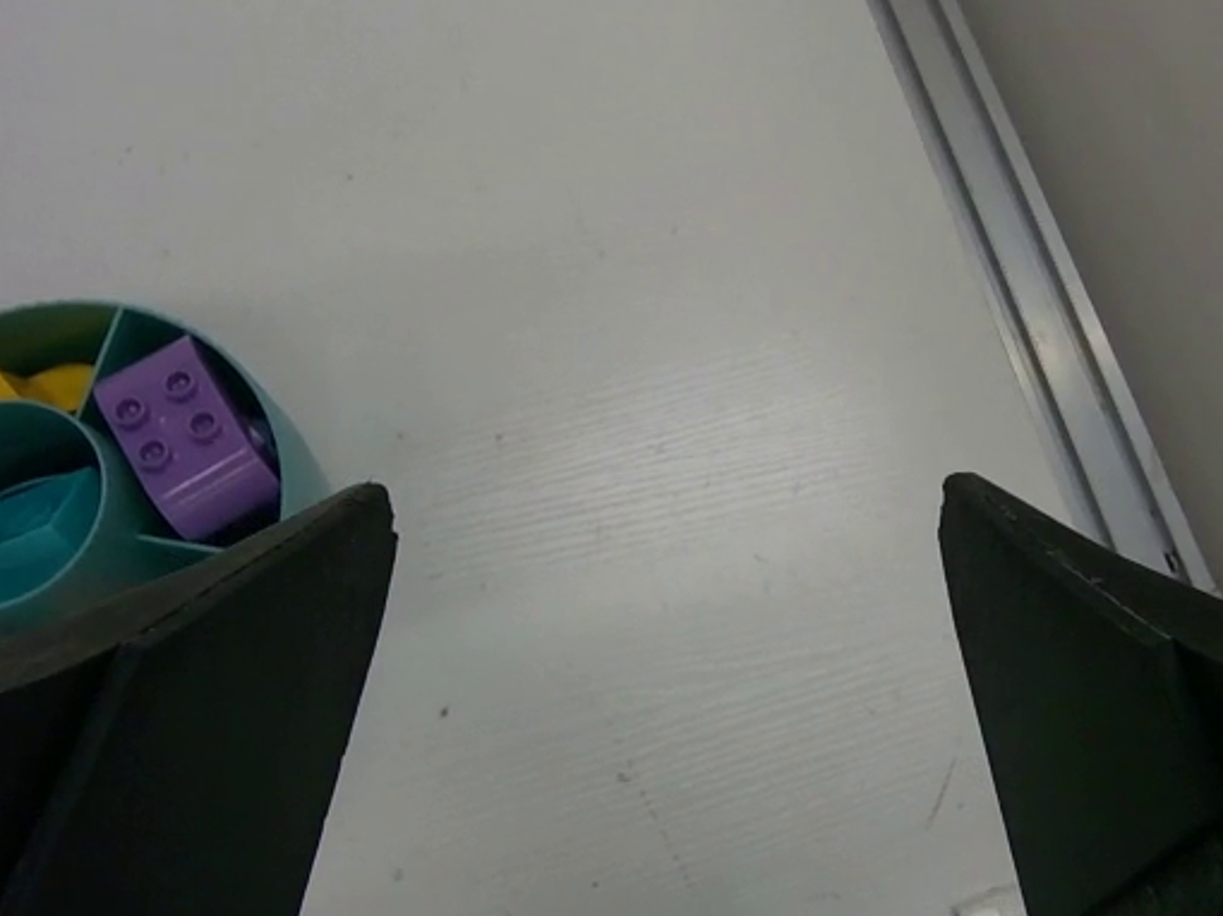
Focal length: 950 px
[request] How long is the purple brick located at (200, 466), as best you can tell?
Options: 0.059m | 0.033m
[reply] 0.059m
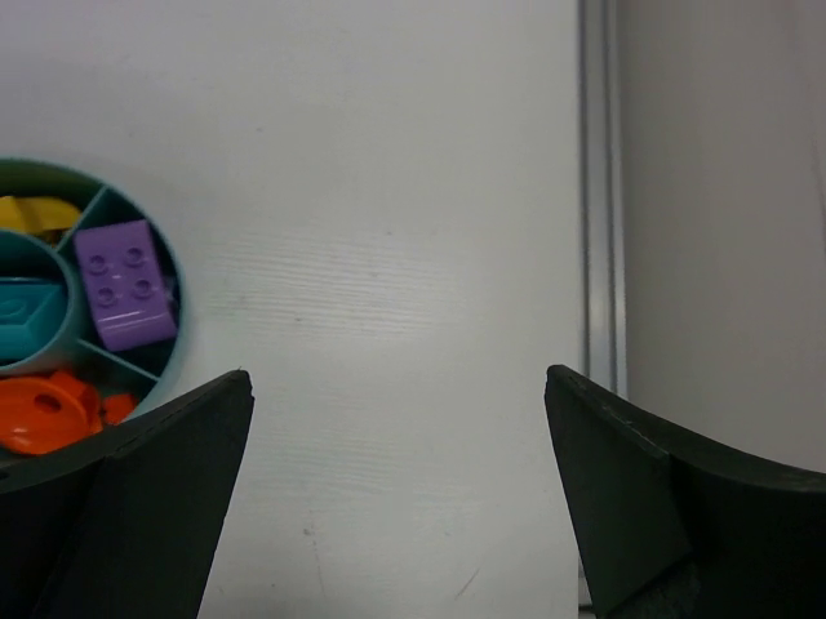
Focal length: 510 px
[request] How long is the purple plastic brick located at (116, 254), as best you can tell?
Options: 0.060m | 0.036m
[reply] 0.060m
